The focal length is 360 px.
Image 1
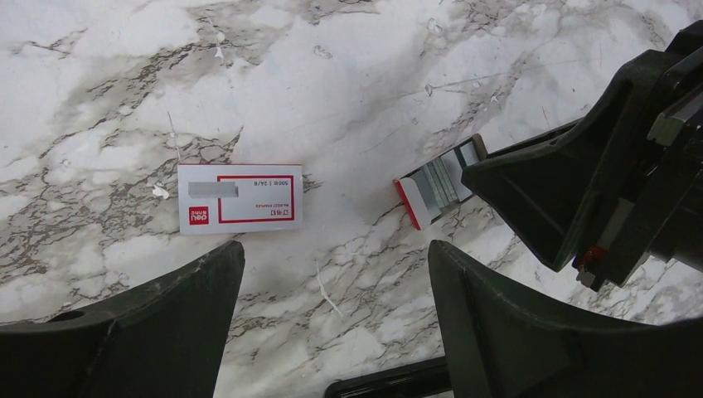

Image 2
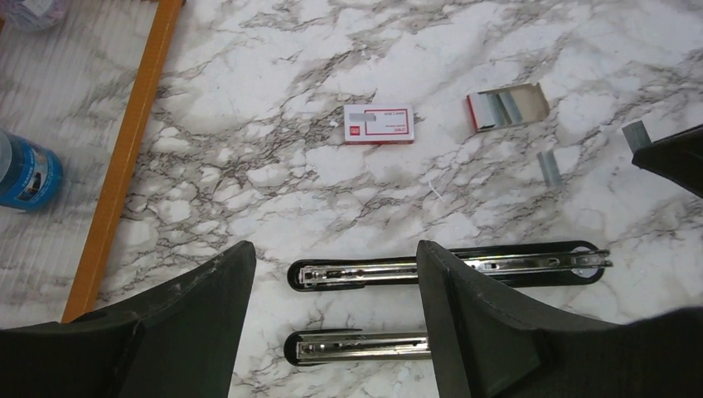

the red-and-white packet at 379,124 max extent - 6.7 centimetres.
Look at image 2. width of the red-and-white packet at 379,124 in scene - 4.0 centimetres.
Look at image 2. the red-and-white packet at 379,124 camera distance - 35.2 centimetres.
